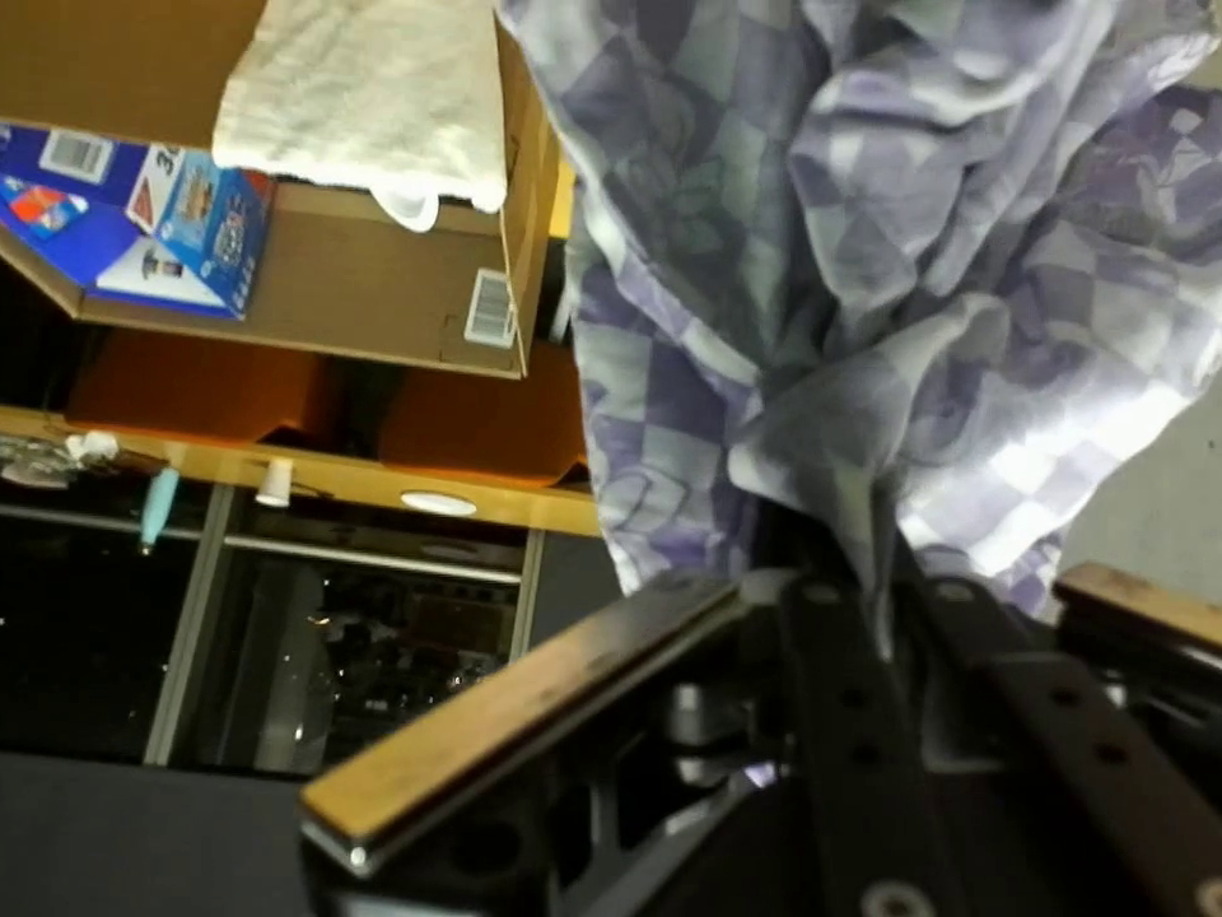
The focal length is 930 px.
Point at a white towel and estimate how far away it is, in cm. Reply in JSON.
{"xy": [365, 97], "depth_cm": 62.3}
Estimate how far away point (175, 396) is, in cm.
241.0
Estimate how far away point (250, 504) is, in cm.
288.0
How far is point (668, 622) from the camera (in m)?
0.116
